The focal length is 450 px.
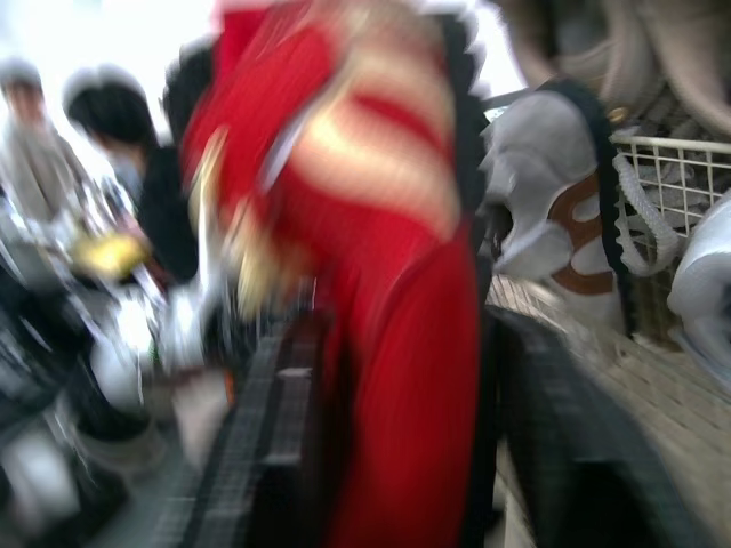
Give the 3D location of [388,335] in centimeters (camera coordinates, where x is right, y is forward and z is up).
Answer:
(0.4, 7.0, -0.9)

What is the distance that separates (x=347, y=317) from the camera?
0.246 feet

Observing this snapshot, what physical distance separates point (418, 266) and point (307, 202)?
0.028 metres

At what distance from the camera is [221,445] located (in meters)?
0.061

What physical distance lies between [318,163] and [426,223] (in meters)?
0.024

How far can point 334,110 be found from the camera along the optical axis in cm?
8.6

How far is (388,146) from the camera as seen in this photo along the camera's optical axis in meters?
0.084

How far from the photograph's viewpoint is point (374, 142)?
8.4 cm

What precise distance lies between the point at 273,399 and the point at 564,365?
4.5 centimetres

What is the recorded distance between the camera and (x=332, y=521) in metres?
0.070

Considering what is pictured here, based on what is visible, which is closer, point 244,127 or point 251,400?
point 251,400

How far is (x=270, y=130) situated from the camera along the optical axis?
9.0cm

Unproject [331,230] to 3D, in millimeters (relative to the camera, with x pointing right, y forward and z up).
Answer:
(-6, 85, 9)

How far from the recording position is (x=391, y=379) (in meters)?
0.070

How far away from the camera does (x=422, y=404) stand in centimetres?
7.0

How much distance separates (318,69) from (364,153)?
22 millimetres

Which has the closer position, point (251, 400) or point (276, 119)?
point (251, 400)

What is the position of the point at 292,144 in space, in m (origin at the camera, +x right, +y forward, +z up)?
(-0.013, 0.087, 0.025)
